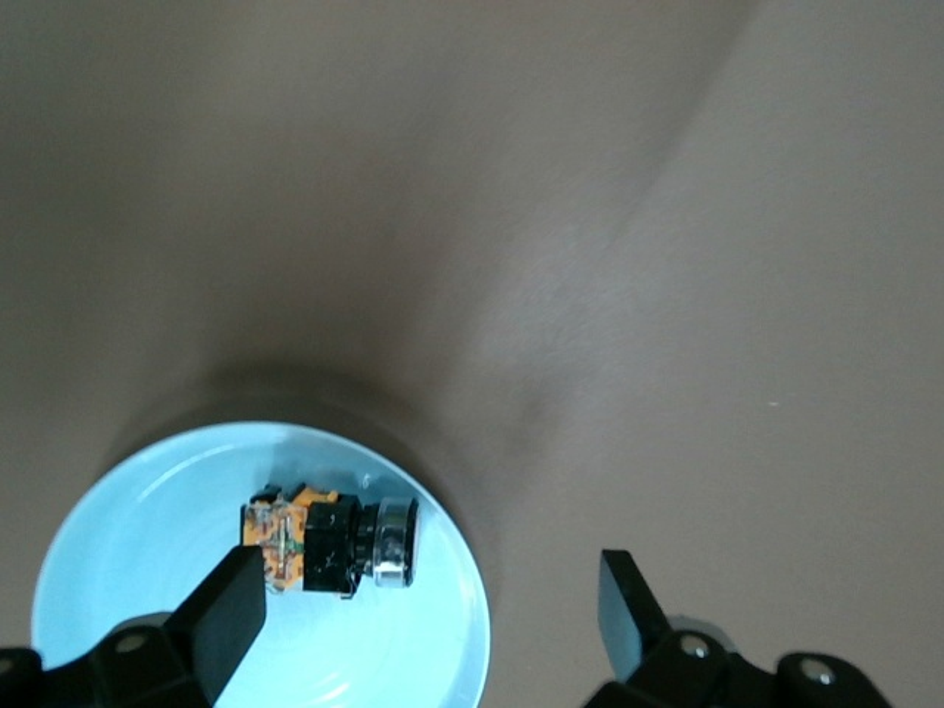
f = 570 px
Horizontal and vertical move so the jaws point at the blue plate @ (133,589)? left 0.137 metres and down 0.050 metres
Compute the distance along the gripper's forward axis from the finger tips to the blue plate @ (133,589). 0.077 metres
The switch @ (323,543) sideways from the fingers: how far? left 0.046 metres
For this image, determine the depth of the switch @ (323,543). 0.215 metres
